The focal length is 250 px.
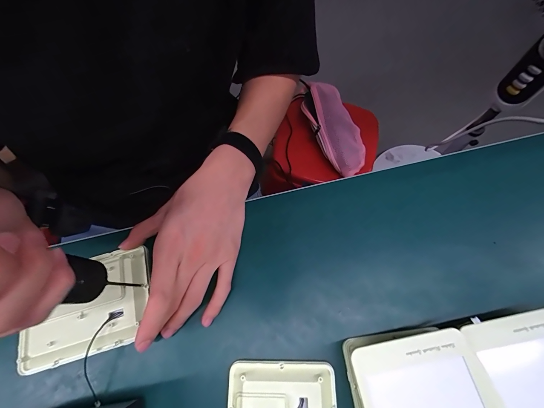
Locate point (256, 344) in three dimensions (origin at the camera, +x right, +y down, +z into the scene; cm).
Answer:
(-1.6, 14.3, 25.6)

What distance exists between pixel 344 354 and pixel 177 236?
0.656ft

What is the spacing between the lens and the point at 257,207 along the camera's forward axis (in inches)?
12.18

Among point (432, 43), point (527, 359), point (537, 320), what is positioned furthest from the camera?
point (432, 43)

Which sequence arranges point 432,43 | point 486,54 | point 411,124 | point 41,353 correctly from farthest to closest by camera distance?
point 411,124, point 432,43, point 486,54, point 41,353

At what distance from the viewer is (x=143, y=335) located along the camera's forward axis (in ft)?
0.712

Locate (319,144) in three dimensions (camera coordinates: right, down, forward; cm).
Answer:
(12.0, -15.0, 64.2)

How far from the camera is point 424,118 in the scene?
0.876 m

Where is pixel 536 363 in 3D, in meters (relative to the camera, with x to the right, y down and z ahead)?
(0.304, 0.183, 0.291)

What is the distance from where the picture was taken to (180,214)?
251 millimetres

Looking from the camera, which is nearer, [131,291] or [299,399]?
[299,399]

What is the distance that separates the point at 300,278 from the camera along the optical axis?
11.33 inches

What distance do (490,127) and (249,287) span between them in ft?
2.352

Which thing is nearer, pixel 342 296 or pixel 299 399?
pixel 299 399

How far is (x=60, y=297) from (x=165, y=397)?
0.163 metres

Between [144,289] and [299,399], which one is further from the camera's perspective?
[144,289]

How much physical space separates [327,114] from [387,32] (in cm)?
52.4

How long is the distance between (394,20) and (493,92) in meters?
0.479

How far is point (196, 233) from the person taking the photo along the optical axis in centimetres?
25.0

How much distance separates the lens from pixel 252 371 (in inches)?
9.47

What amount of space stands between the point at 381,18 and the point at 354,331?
3.421 feet

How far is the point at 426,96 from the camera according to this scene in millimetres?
835

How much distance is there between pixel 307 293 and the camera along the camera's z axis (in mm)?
280
